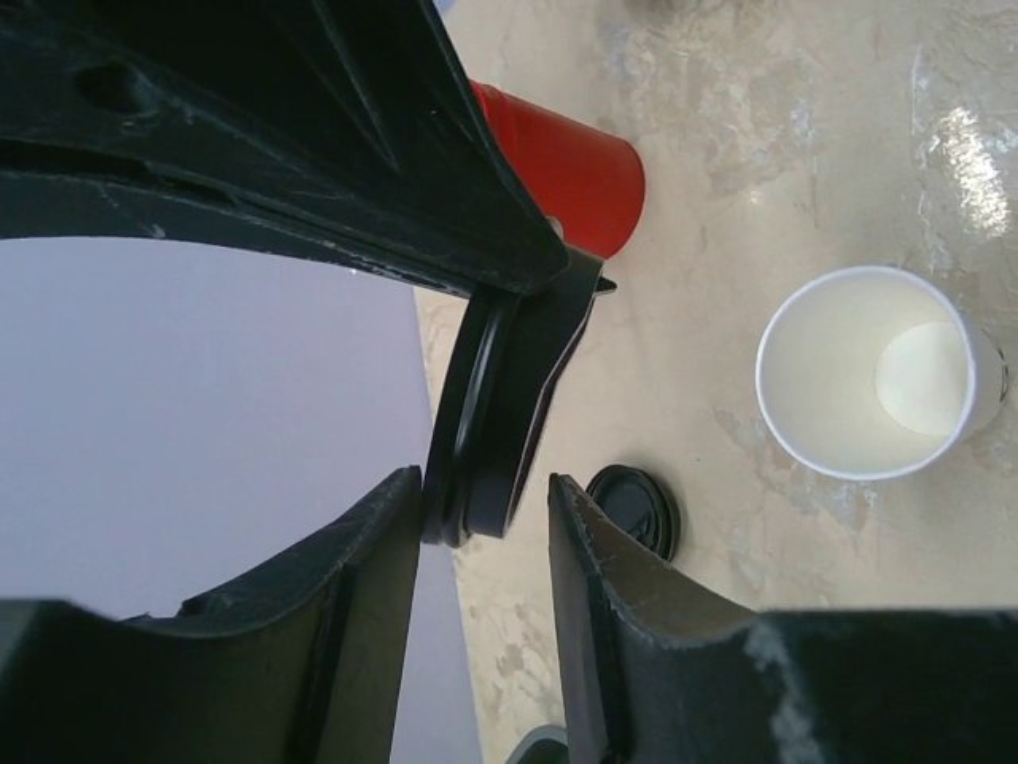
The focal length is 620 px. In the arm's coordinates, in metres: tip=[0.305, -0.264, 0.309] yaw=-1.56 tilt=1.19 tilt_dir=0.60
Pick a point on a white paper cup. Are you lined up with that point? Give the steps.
White paper cup: pixel (824, 357)
Where the gripper would land if lowered vertically: (877, 455)
Error right in the picture ~ -0.033 m
Error up in the picture ~ 0.046 m
Picture right, in the arm's axes = (cos(yaw), sin(yaw)) = (cos(-1.56), sin(-1.56)) = (0.011, -1.000)
Picture up, in the arm's axes = (-sin(yaw), cos(yaw)) = (1.000, 0.011)
Move = error right * picture right + error up * picture up = -0.033 * (0.011, -1.000) + 0.046 * (1.000, 0.011) = (0.046, 0.034) m
New position = tip + move = (0.305, -0.264) + (0.046, 0.034) = (0.351, -0.230) m
Distance to move = sqrt(0.046**2 + 0.034**2) = 0.057 m
Lined up (within 0.02 m)? 0.057 >= 0.02, so no
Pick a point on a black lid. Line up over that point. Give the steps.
Black lid: pixel (638, 502)
Where the gripper would land if lowered vertically: (877, 455)
Error right in the picture ~ -0.202 m
Error up in the picture ~ -0.050 m
Picture right, in the arm's axes = (cos(yaw), sin(yaw)) = (cos(-1.56), sin(-1.56)) = (0.011, -1.000)
Picture up, in the arm's axes = (-sin(yaw), cos(yaw)) = (1.000, 0.011)
Move = error right * picture right + error up * picture up = -0.202 * (0.011, -1.000) + (-0.050) * (1.000, 0.011) = (-0.052, 0.201) m
New position = tip + move = (0.305, -0.264) + (-0.052, 0.201) = (0.253, -0.063) m
Distance to move = sqrt((-0.052)**2 + 0.201**2) = 0.208 m
Lined up to begin with (within 0.02 m)? 0.208 >= 0.02, so no
